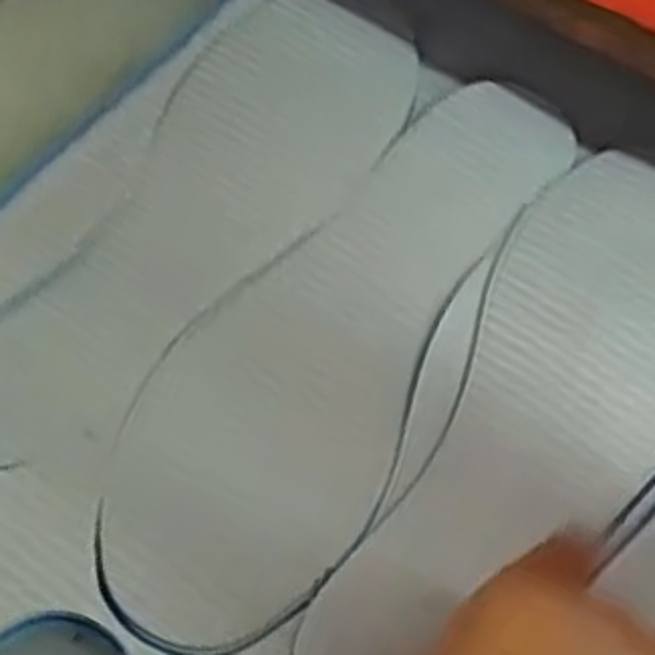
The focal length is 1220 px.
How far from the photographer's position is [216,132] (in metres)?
0.502

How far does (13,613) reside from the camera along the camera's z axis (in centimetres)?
38.9

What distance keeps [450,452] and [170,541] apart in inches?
4.02

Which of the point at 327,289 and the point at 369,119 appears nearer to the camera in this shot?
the point at 327,289

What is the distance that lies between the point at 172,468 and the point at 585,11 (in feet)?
0.764

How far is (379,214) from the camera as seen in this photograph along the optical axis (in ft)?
1.572

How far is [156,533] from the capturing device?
1.340ft

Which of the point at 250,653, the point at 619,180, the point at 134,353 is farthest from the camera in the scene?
the point at 619,180

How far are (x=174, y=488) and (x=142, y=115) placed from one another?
168 mm

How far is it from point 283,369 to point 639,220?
154 mm

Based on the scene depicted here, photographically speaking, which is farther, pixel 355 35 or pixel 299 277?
pixel 355 35

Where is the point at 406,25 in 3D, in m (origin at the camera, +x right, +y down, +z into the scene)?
(0.034, -0.129, 0.542)

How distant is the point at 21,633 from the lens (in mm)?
393

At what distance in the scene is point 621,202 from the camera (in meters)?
0.485

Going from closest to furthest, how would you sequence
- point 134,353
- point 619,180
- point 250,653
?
point 250,653, point 134,353, point 619,180

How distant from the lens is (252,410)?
432 mm

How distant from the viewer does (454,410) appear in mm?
435

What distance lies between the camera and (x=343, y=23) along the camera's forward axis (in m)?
0.544

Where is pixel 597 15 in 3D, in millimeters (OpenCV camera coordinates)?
(102, -116, 473)

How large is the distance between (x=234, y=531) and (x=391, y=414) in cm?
7.0

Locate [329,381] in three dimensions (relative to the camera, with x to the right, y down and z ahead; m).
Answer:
(0.001, 0.020, 0.437)

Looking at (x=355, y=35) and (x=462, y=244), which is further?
(x=355, y=35)

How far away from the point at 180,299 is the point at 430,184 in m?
0.111
